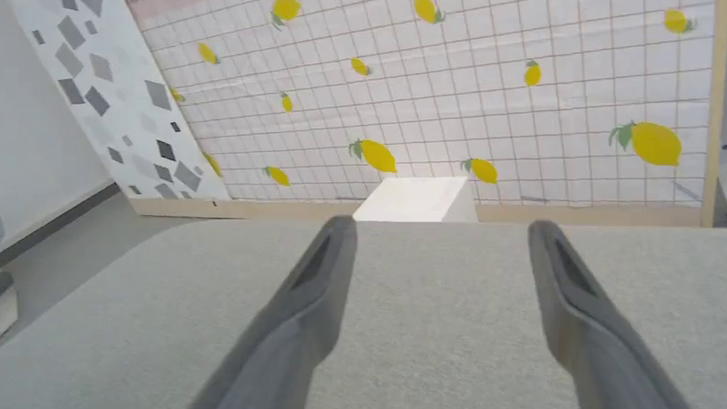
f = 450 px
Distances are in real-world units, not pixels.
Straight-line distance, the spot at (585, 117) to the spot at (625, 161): 11.5 centimeters.
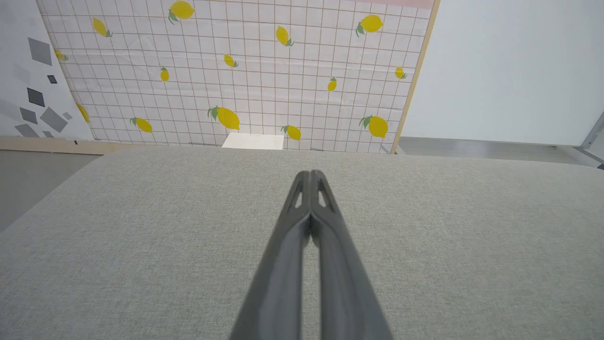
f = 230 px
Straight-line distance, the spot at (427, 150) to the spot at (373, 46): 68.5 centimeters.
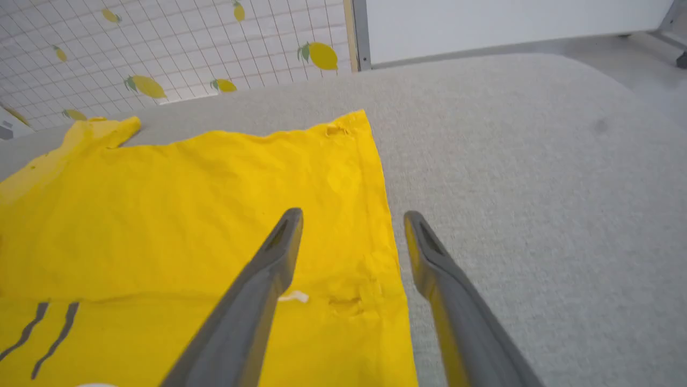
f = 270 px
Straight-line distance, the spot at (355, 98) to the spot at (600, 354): 29.7 centimeters.
